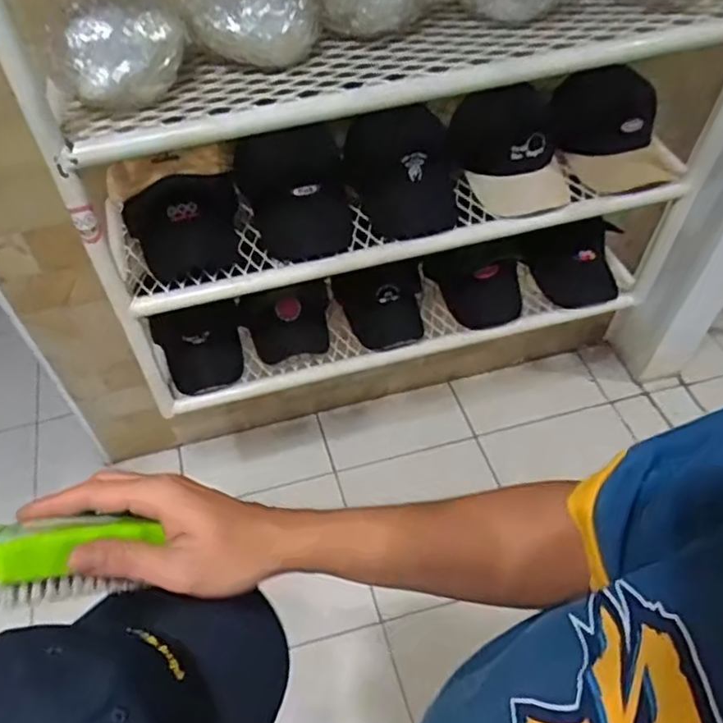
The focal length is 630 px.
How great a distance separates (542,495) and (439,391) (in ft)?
4.60

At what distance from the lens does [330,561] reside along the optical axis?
400 mm

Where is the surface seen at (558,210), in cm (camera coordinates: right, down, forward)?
(31.9, -24.7, 105.9)

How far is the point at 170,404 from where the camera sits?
113.8 cm

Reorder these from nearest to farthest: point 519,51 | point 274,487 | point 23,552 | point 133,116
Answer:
point 23,552
point 133,116
point 519,51
point 274,487

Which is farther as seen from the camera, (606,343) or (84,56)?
(606,343)

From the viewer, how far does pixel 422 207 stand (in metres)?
1.11

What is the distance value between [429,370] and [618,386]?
563 millimetres

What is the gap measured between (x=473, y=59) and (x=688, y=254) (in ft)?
2.73

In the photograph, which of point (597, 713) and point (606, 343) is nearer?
point (597, 713)

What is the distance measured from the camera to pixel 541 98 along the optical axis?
3.352ft

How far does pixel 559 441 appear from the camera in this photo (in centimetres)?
177.4

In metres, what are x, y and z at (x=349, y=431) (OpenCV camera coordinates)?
(-0.037, 0.194, 1.743)

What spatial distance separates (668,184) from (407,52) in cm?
52.6

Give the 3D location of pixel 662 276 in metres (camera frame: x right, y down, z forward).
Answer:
(0.654, -0.185, 1.436)

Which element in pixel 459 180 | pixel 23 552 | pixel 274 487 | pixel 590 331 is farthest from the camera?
pixel 590 331

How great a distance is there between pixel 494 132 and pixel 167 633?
93.9 centimetres

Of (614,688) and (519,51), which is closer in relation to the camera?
(614,688)

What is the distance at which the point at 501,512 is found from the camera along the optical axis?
412 millimetres

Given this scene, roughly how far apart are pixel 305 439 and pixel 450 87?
1.09 metres

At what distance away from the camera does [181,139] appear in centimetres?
75.9

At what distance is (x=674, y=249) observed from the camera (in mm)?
1355

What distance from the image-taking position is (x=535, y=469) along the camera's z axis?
5.768 ft
